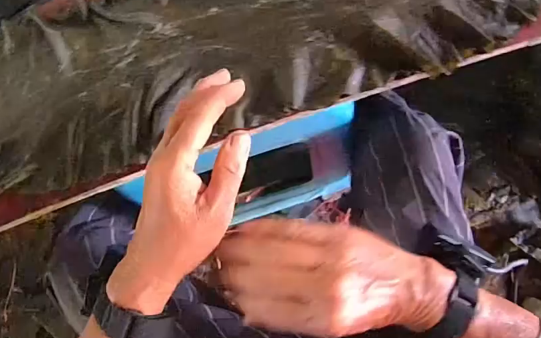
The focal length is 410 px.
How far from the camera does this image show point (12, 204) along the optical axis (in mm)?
370

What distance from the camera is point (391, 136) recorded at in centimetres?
41.9

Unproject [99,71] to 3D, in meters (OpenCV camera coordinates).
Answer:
(-0.174, -0.103, 0.391)

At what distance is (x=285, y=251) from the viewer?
0.257 meters

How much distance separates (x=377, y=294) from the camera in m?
0.257

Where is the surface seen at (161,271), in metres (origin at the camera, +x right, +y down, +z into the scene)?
(-0.072, 0.068, 0.262)

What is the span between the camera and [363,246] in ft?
0.884

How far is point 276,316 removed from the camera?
0.254 m

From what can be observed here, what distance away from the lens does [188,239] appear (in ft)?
0.866

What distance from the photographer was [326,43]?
14.91 inches

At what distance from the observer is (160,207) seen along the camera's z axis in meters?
0.262

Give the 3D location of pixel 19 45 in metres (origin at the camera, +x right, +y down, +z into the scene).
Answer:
(-0.291, -0.151, 0.406)
